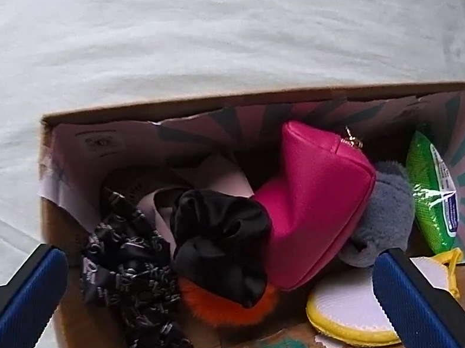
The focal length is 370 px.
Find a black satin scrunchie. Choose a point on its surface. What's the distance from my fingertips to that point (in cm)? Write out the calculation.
Where the fingertips would meet: pixel (221, 244), depth ≈ 13.1 cm
Black satin scrunchie: pixel (221, 239), depth ≈ 19.4 cm
Ahead = object depth - fingertip depth = 19.4 - 13.1 = 6.3 cm
Right of the fingertips ≈ 0.0 cm
Down from the fingertips ≈ 1.4 cm
Straight-line distance = √(ahead² + right² + down²) = √(6.3² + 0.0² + 1.4²) = 6.5 cm
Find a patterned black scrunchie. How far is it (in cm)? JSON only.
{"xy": [133, 287], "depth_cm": 19.5}
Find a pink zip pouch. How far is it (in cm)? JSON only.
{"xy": [310, 198], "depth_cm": 19.7}
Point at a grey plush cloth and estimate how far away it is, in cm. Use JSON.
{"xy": [384, 210], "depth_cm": 22.1}
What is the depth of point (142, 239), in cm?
21.4
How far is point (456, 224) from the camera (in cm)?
23.6
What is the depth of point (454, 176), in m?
0.270
